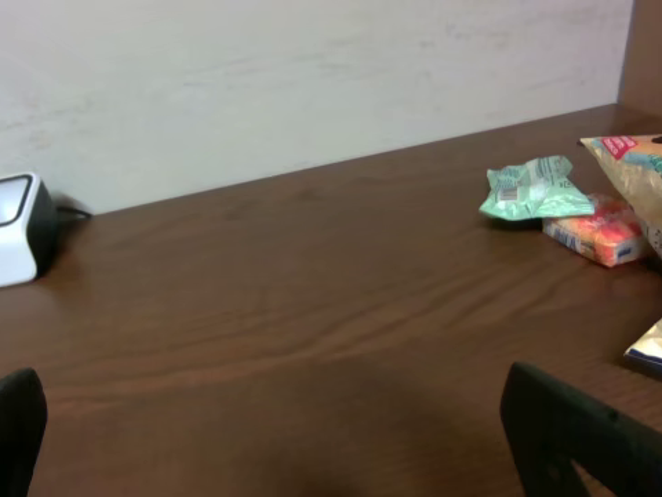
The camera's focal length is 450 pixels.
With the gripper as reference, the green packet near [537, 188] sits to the right.
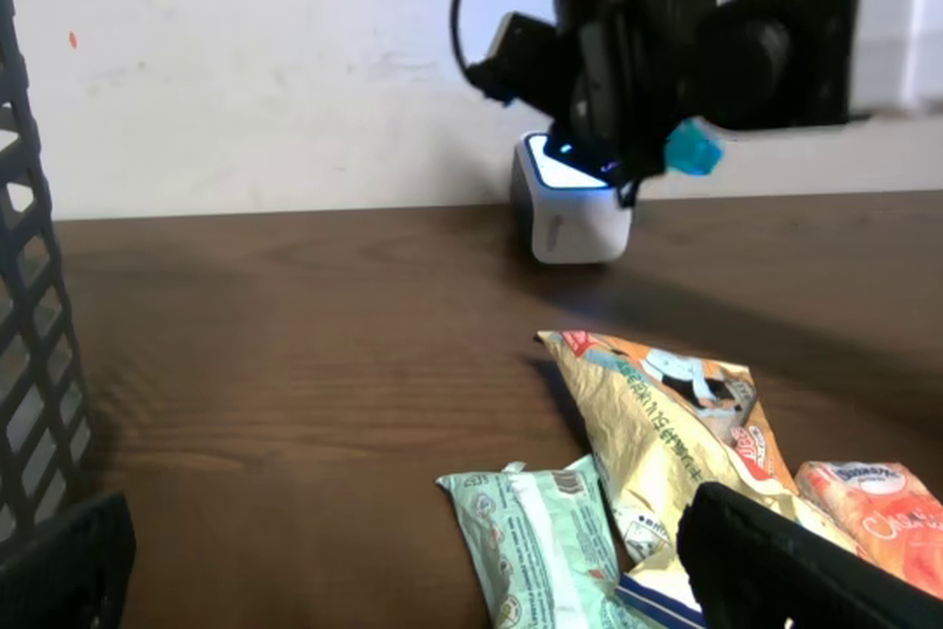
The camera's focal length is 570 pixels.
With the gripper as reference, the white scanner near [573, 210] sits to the right.
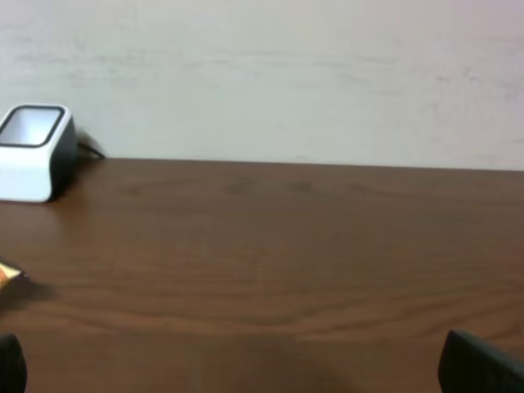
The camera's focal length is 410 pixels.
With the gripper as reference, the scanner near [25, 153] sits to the left.
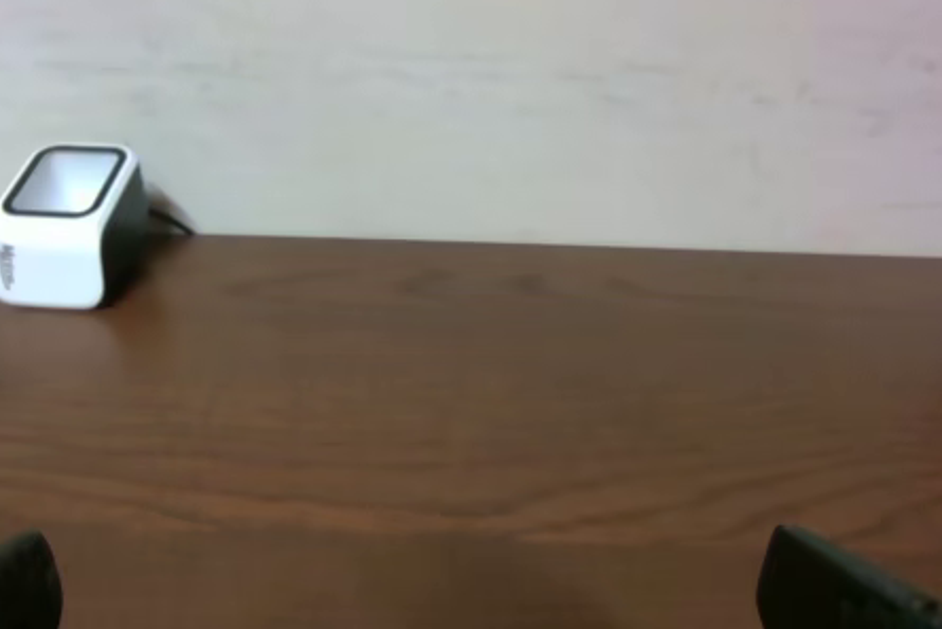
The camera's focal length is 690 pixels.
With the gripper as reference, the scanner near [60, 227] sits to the left.
